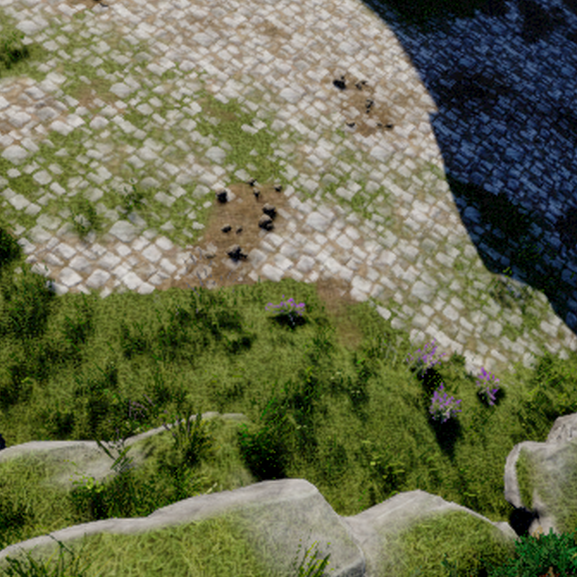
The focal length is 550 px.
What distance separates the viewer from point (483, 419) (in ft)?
32.6

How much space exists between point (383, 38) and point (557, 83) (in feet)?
19.8

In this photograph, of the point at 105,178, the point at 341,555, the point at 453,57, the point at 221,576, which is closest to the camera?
the point at 221,576

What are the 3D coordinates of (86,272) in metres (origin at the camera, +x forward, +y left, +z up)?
(10.99, 3.62, 0.33)

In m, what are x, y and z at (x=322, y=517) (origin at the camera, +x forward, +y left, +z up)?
(6.58, -0.46, -2.65)

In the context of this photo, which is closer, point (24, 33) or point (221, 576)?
point (221, 576)

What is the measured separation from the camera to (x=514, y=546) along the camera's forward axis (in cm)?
749

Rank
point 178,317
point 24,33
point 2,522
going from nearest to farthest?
point 2,522 < point 178,317 < point 24,33

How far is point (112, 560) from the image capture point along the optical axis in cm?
580

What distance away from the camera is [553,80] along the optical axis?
54.4 feet

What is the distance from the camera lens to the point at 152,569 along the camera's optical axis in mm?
5812

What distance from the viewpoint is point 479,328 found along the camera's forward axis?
37.3 feet

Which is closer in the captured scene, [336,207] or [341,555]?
[341,555]

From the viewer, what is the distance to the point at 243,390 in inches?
387

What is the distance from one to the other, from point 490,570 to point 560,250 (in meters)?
8.37

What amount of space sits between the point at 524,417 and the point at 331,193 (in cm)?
637

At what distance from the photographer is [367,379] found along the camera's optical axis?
9.91m

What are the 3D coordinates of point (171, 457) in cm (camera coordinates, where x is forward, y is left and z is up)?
(884, 167, -251)

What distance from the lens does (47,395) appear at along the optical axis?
32.4ft

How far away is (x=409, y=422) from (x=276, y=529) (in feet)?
13.4

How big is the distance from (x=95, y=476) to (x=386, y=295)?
20.3 feet

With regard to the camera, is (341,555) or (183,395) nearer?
(341,555)

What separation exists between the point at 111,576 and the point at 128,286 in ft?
19.9
